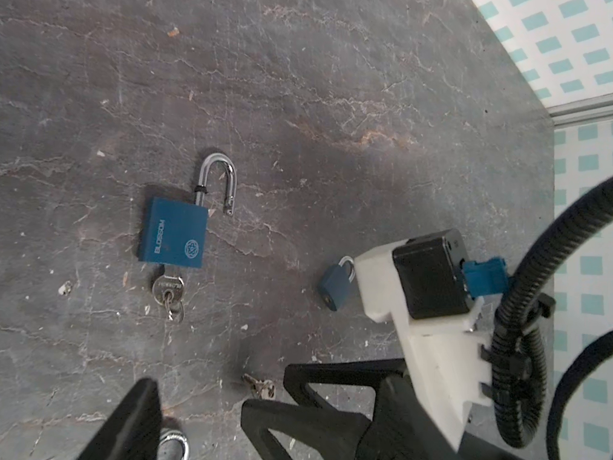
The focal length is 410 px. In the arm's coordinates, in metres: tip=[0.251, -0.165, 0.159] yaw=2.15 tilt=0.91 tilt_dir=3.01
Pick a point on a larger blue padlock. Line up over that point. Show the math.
Larger blue padlock: at (175, 220)
Spot straight below the gripper: (71, 322)
Gap right in the picture ≈ 0.048 m
Gap up in the picture ≈ 0.050 m
Picture right, in the arm's axes = (cos(yaw), sin(yaw)) = (cos(2.15), sin(2.15)) = (-0.547, 0.837)
Picture up, in the arm's axes = (-sin(yaw), cos(yaw)) = (-0.837, -0.547)
Move = gap right * picture right + gap up * picture up = 0.048 * (-0.547, 0.837) + 0.050 * (-0.837, -0.547) = (-0.068, 0.013) m
Target = tip + move = (0.251, -0.165) + (-0.068, 0.013) = (0.183, -0.152) m
Length of the move = sqrt((-0.068)^2 + 0.013^2) = 0.069 m
Lined up before the move (within 0.02 m)? 0.069 >= 0.02, so no
